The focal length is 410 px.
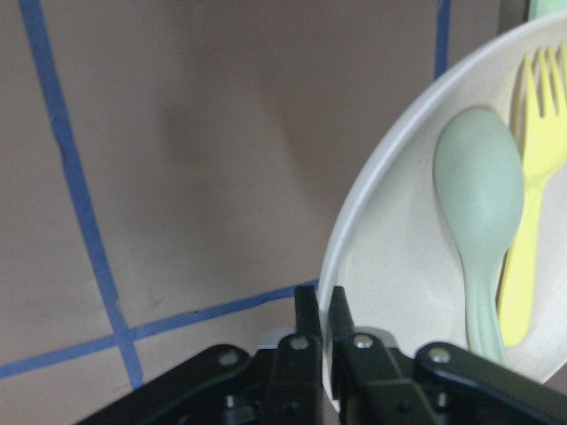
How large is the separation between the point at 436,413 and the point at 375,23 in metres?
0.236

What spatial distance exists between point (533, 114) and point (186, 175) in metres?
0.189

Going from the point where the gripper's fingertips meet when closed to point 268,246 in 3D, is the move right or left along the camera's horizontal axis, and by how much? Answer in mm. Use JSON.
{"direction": "left", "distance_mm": 27}

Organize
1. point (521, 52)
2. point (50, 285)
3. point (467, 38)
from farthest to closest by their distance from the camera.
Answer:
point (467, 38), point (50, 285), point (521, 52)

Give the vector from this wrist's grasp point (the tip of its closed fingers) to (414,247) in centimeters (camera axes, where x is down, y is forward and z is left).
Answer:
(-2.3, 2.2, -4.2)

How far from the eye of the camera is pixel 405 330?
19.3 cm

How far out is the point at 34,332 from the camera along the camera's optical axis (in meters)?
0.265

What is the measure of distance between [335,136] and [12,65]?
0.619 feet

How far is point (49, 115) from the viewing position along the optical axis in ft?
0.745

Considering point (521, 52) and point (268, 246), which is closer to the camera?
point (521, 52)

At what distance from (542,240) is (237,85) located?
7.55 inches

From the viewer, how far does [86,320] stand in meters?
0.272

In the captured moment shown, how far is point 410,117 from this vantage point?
145 millimetres

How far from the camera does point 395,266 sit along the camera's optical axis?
0.590ft

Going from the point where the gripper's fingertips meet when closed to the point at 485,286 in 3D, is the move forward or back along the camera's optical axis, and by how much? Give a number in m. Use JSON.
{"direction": "forward", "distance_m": 0.036}

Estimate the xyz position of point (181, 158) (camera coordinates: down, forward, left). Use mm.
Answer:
(-33, 256, 68)

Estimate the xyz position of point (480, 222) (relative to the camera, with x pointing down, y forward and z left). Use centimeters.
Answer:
(0.5, 17.6, -8.1)

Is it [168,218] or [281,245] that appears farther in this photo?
[281,245]

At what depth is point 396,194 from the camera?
0.166 meters

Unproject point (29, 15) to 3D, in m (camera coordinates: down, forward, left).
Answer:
(-0.100, 0.209, 0.133)

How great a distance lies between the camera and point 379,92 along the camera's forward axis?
0.918 ft

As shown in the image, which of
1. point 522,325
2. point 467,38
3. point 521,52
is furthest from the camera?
point 467,38

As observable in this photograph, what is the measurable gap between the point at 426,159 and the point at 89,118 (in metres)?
0.184

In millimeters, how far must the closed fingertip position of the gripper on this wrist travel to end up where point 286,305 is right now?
160

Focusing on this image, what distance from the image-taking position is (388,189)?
0.163 metres

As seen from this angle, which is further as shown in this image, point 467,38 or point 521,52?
point 467,38

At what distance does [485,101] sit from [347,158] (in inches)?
5.11
